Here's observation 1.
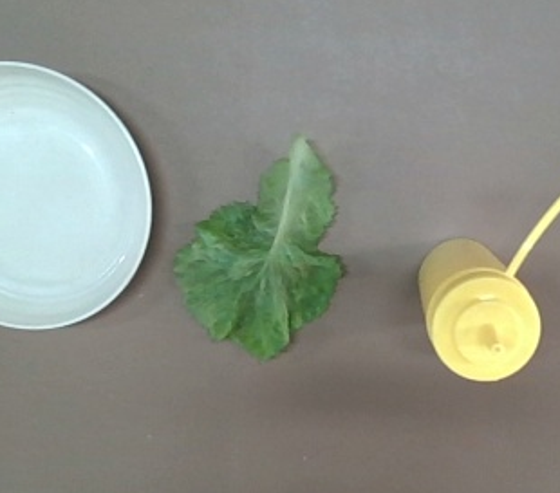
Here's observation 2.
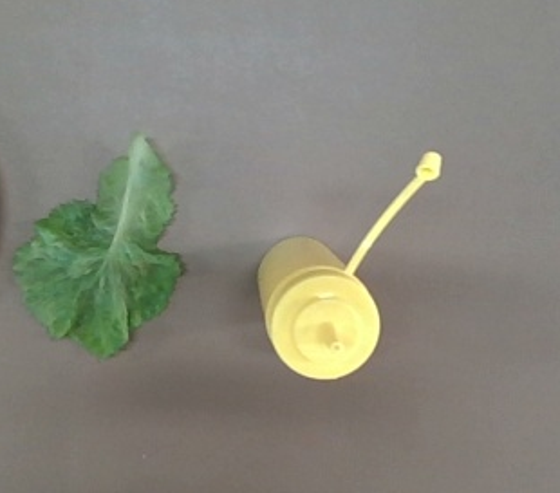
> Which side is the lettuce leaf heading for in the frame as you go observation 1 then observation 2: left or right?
left
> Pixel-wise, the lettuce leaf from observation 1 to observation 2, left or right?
left
